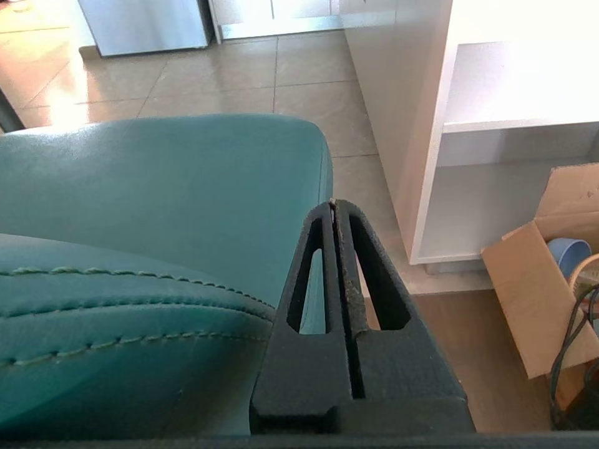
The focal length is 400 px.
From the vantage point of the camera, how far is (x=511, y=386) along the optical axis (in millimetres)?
832

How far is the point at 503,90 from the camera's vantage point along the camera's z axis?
0.73 meters

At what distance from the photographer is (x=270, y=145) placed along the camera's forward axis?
0.41 metres

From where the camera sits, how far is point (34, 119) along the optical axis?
1874mm

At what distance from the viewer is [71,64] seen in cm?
230.2

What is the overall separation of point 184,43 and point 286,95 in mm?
849

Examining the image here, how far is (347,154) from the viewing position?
147.6cm

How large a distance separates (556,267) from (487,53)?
1.509 ft

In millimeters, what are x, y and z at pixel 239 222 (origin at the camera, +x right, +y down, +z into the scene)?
(-49, -2, 335)

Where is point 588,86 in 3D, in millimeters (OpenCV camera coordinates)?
(544, -260, 740)

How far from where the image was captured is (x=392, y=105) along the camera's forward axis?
3.261ft

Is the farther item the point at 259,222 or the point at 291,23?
the point at 291,23

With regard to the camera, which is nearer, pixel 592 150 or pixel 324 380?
pixel 324 380

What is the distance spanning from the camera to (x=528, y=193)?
3.327ft

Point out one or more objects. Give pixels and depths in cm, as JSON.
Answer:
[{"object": "cardboard box", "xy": [534, 304], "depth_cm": 75.7}]

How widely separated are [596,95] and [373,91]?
27.10 inches

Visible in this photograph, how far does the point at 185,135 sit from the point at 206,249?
0.544 ft

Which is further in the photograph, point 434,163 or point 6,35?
point 6,35
